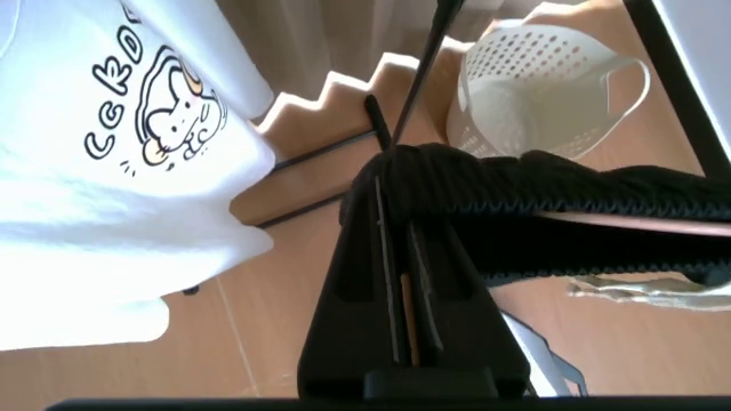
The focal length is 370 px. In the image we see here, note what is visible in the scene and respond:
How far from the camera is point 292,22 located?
0.819 meters

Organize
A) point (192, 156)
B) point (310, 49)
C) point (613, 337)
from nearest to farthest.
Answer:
1. point (192, 156)
2. point (310, 49)
3. point (613, 337)

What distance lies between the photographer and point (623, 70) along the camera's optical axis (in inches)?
37.13

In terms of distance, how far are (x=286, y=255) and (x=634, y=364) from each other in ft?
3.784

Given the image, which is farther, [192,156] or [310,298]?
[310,298]

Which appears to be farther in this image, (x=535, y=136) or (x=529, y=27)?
(x=535, y=136)

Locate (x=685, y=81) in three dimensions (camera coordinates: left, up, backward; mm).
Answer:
(-1071, 411, -1224)

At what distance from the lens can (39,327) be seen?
302 millimetres

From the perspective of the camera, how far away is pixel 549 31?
39.33 inches

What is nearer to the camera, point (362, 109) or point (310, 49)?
point (310, 49)

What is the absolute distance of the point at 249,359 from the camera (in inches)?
45.38

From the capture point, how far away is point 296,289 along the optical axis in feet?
3.937

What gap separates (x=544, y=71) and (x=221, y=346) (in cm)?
129.7

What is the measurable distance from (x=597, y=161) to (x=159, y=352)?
61.25 inches

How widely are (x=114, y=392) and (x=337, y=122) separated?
3.572 feet

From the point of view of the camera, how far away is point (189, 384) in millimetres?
1133

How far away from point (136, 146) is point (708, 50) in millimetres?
1543

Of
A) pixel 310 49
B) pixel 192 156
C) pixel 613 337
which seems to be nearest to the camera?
pixel 192 156

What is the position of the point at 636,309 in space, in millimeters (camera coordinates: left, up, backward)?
(-893, -336, -1202)

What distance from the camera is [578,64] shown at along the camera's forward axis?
103.6cm

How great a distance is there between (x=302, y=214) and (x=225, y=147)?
0.601 m

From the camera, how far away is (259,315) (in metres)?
1.181

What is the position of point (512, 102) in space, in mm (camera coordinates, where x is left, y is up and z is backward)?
(-506, 349, -1252)
